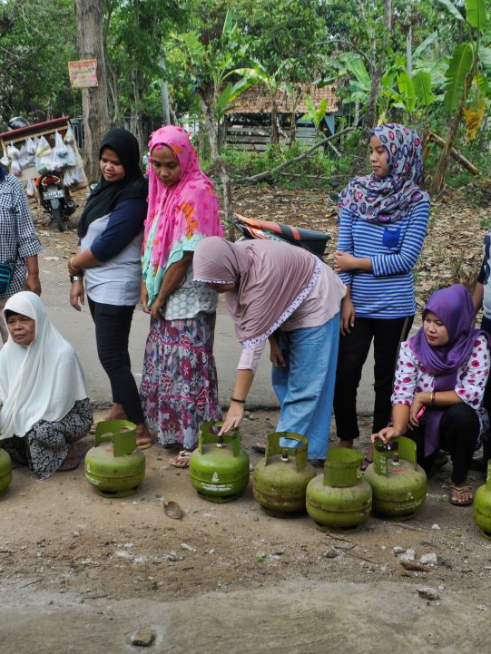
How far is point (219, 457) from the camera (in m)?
4.160
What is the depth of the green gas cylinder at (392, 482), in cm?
396.9
